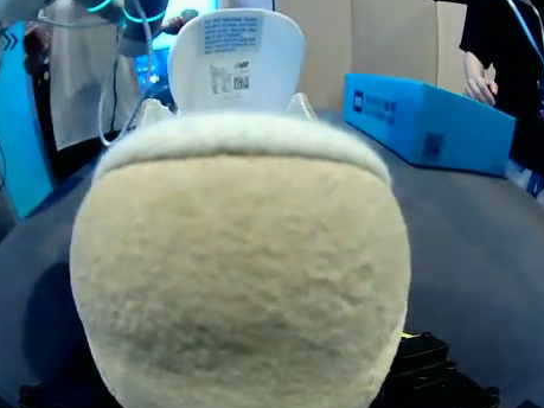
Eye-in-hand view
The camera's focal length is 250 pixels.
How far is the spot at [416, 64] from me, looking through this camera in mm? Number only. 1681
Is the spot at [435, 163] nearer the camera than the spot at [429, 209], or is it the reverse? spot at [429, 209]
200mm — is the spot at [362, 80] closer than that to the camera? No
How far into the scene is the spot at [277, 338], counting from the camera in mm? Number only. 40
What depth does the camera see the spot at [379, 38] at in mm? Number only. 1599
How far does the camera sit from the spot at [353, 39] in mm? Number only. 1618
